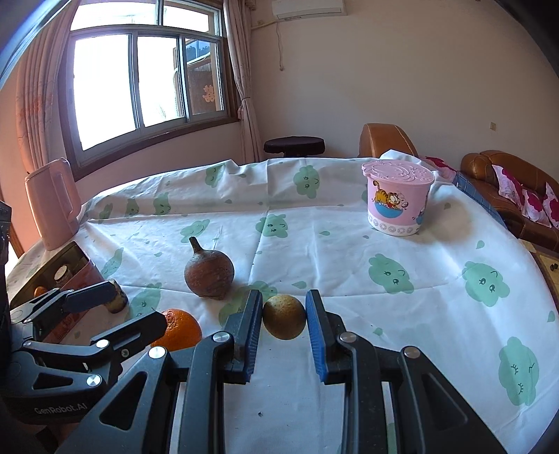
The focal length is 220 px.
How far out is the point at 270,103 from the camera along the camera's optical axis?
2.126 m

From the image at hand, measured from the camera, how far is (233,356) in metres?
0.070

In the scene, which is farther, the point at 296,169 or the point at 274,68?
the point at 274,68

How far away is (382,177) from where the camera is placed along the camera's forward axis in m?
0.234

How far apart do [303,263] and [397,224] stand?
13.8 centimetres

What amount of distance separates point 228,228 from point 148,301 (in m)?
0.158

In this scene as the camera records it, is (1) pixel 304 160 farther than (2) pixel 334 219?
Yes

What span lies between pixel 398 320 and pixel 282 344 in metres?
0.103

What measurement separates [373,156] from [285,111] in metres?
1.557

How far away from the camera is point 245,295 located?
19.7cm

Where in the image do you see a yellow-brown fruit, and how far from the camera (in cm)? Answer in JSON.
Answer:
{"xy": [284, 316], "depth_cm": 10.9}

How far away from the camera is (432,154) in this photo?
1775 mm

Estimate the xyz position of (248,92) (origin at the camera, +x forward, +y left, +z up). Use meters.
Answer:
(1.898, 0.356, 1.609)

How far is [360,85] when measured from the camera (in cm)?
169.5

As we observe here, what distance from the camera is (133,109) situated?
104.2 cm

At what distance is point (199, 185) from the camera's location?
1.250ft

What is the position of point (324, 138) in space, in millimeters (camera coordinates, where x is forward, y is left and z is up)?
(2167, -474, 1134)

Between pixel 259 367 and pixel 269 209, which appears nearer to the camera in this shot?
pixel 259 367
